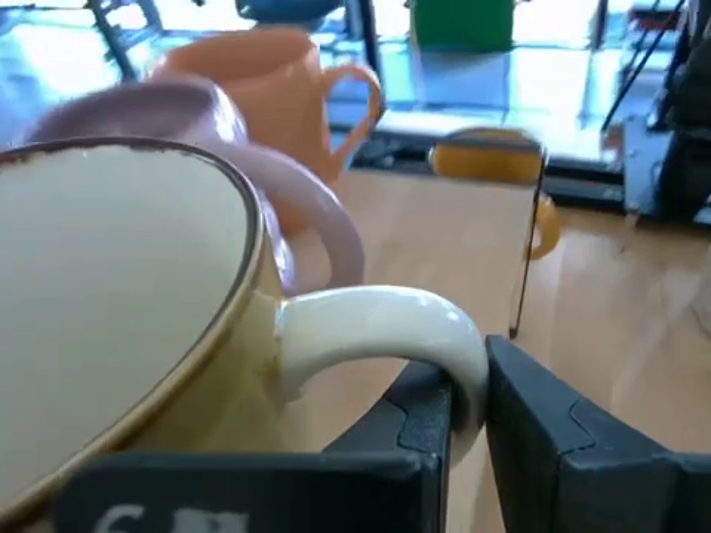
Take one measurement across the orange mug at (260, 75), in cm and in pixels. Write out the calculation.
True span ≈ 11.0 cm
Endpoints: (199, 40), (366, 136)
Apparent span = √((366 - 199)² + (136 - 40)²) = 193 px
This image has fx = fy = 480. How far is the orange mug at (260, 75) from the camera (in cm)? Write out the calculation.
Distance from the camera = focal length × true span / apparent span = 480 × 11.0 / 193 = 27.4 cm
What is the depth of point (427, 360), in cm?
8.6
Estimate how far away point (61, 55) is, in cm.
372.7
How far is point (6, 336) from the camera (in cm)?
9.8
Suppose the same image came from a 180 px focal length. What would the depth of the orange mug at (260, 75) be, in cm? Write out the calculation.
Distance from the camera = focal length × true span / apparent span = 180 × 11.0 / 193 = 10.3 cm
